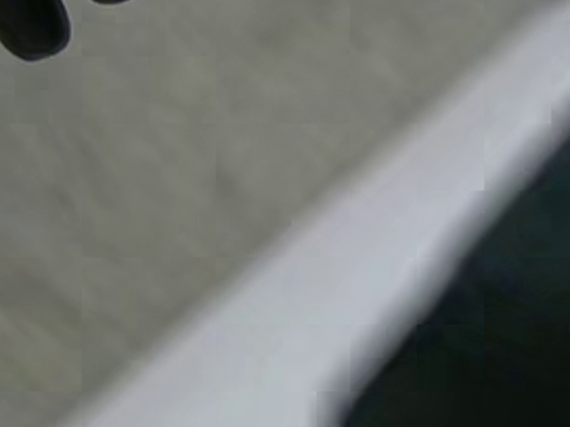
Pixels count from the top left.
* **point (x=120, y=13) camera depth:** 0.68m
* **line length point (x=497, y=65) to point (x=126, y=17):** 0.37m
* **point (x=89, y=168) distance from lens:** 0.66m
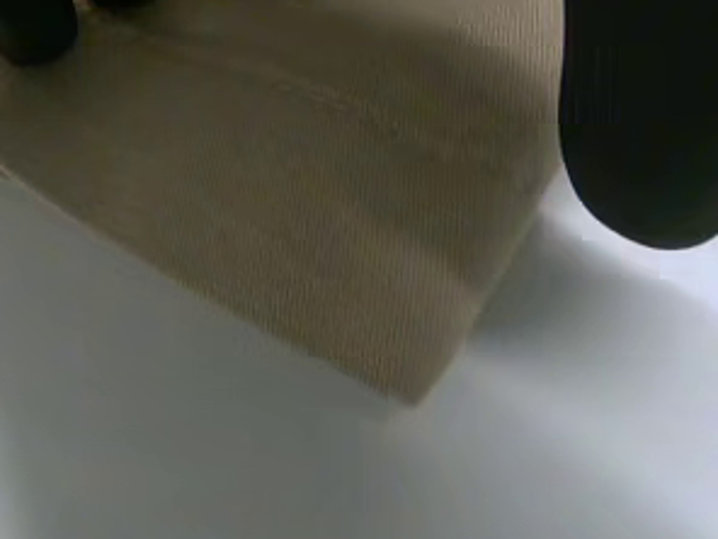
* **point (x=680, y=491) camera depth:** 0.19m
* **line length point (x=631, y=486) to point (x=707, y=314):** 0.04m
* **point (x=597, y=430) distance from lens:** 0.20m
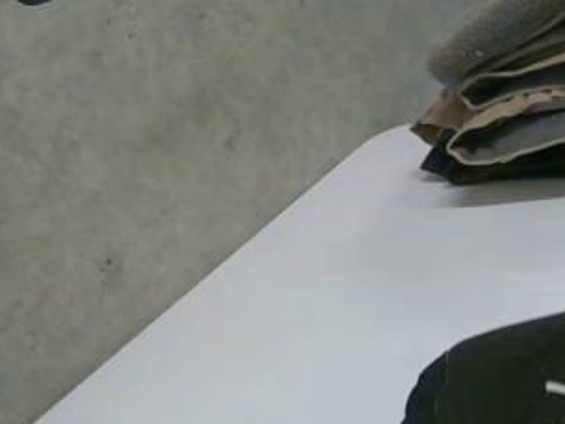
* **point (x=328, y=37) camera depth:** 0.96m
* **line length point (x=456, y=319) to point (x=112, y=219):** 0.38m
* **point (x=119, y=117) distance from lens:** 0.74m
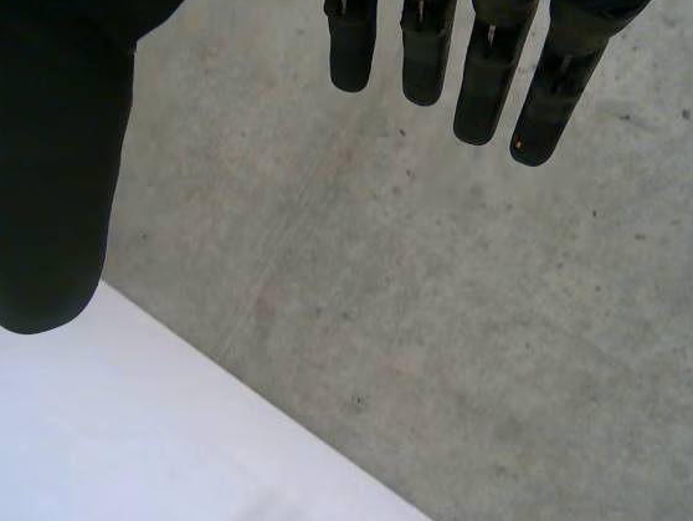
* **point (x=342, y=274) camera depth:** 0.69m
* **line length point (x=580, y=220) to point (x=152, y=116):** 0.65m
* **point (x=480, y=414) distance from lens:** 0.64m
